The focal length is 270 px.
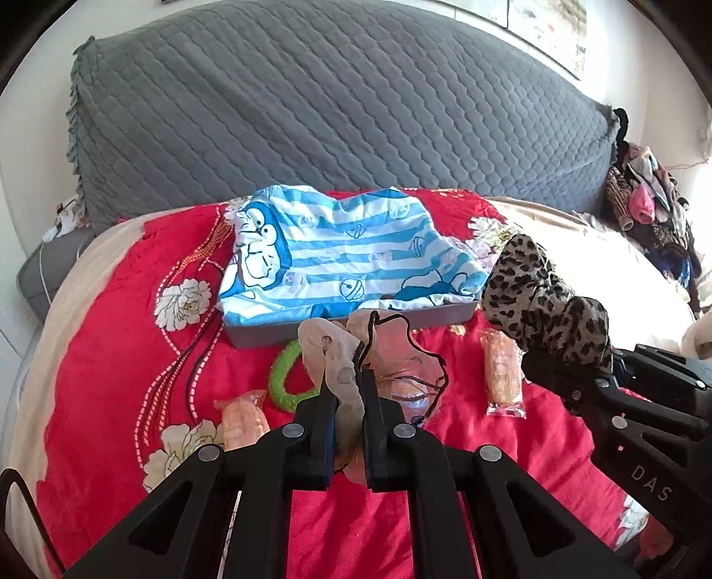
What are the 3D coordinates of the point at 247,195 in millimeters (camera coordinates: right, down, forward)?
(-258, -273, 610)

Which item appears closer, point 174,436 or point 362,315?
point 362,315

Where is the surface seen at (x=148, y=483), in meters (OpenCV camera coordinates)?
(-0.189, 0.165, 0.161)

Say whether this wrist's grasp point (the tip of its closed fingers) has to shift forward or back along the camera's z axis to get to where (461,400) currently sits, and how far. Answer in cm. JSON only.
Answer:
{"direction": "forward", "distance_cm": 12.6}

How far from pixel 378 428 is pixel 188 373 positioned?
262 millimetres

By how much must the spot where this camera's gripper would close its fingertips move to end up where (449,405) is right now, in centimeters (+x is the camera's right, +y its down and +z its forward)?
(9.9, 6.7, 12.3)

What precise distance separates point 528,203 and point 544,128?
0.315 m

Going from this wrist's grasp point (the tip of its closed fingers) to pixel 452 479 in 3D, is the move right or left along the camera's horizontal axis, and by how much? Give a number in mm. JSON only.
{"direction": "right", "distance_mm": 26}

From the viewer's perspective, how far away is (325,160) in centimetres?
60.7

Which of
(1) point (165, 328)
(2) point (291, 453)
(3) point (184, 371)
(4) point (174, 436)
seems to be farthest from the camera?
(1) point (165, 328)

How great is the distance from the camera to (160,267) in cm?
35.8

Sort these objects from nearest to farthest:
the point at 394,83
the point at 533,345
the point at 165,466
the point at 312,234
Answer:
1. the point at 533,345
2. the point at 165,466
3. the point at 312,234
4. the point at 394,83

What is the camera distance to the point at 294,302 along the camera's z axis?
1.135ft

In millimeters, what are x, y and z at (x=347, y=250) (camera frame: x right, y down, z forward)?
(-6, -87, 428)

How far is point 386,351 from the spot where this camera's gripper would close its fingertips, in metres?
0.023

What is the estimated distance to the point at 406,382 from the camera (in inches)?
5.39

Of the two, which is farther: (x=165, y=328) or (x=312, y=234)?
(x=312, y=234)

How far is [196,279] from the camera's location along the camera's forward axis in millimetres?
359

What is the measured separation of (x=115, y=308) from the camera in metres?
0.288

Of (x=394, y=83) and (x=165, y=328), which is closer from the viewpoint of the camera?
(x=165, y=328)

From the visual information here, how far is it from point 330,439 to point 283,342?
9.13 inches

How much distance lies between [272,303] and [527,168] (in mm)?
928

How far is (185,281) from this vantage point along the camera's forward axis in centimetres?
34.8

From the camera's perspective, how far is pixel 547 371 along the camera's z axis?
0.105 meters

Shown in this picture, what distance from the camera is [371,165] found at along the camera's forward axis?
25.22 inches

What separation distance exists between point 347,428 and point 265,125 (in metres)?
0.659

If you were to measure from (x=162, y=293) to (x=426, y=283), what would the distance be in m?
0.380
